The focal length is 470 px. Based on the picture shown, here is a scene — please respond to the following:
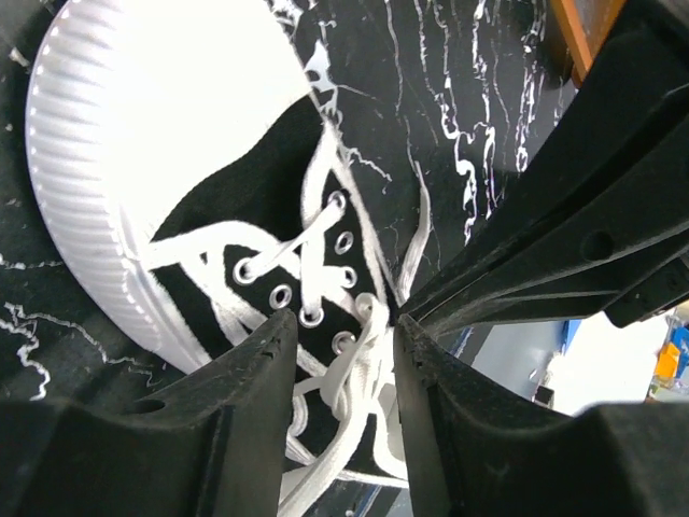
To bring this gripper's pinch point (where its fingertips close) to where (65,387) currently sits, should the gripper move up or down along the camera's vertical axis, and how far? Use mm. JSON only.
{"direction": "down", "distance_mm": 24}

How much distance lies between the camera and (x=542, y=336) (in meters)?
0.732

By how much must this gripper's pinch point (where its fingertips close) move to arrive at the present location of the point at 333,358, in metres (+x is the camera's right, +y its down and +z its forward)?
(-0.004, 0.017, 0.018)

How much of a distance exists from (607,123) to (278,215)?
0.100 meters

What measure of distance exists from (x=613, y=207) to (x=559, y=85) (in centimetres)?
41.1

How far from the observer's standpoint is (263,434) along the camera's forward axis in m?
0.092

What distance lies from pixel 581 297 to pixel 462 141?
0.183 metres

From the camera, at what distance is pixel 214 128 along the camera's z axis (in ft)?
0.417

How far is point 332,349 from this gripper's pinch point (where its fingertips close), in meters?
0.023

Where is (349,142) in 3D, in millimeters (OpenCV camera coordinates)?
(3, -59, 237)

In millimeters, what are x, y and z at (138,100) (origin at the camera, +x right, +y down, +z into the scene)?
(-49, -38, 112)

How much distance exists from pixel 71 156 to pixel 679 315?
3.140m

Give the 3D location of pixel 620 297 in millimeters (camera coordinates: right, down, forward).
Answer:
(103, 15, 171)

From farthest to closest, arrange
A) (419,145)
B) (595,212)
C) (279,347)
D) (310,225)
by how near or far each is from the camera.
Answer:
(419,145) → (310,225) → (595,212) → (279,347)

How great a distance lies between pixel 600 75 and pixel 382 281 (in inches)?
3.94

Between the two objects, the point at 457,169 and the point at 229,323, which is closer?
the point at 229,323

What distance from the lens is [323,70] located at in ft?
0.689

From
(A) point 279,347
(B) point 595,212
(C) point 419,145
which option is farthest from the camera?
(C) point 419,145

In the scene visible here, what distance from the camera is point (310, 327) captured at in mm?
164

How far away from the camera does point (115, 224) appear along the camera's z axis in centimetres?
11.9

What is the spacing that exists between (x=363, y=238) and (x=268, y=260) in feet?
0.137

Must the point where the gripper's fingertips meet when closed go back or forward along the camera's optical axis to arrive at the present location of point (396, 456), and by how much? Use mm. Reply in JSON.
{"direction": "forward", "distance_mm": 46}

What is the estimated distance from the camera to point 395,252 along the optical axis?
0.989 ft

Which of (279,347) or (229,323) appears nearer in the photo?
(279,347)

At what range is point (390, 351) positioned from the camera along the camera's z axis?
176mm

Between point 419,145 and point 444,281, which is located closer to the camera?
point 444,281

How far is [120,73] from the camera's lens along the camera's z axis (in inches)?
4.25
